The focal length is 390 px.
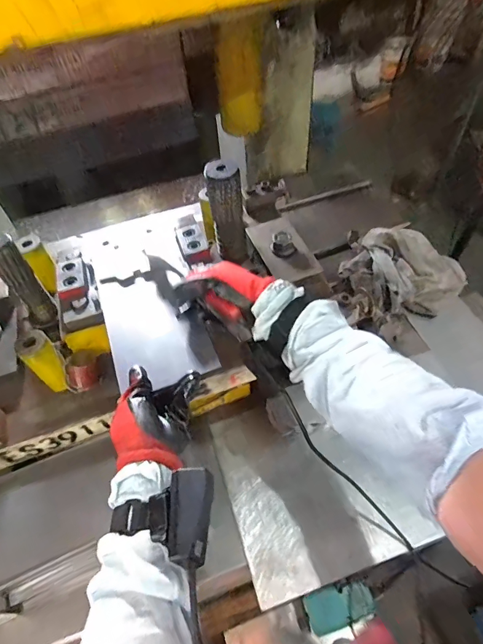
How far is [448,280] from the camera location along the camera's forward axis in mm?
776

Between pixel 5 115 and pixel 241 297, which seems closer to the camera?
pixel 5 115

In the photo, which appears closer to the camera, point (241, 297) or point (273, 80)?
point (241, 297)

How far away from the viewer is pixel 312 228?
94.4 centimetres

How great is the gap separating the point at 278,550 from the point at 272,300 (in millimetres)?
358

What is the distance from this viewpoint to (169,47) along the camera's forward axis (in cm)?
33.1

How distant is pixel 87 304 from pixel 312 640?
1.143 m

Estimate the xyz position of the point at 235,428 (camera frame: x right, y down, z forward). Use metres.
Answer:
(-0.010, 0.170, 0.627)

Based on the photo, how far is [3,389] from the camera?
0.566m

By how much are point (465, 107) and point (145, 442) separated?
2.530 metres

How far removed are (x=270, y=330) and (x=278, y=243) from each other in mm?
274

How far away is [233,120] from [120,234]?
1.119 feet

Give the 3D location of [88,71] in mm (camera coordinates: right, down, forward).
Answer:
(-127, -208, 324)

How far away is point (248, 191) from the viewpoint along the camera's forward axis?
0.763m

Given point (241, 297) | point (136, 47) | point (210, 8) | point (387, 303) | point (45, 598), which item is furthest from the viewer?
point (387, 303)

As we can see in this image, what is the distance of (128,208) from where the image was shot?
140.1 centimetres

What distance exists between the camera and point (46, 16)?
0.387 feet

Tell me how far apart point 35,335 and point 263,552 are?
16.41 inches

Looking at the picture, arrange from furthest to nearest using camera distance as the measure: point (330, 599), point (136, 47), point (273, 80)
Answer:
1. point (330, 599)
2. point (273, 80)
3. point (136, 47)

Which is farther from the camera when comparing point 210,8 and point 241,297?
point 241,297

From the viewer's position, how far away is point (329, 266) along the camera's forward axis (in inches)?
33.81

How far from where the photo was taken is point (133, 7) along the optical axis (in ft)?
0.406

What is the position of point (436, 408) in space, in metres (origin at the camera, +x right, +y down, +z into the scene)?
(0.152, 0.068, 0.303)
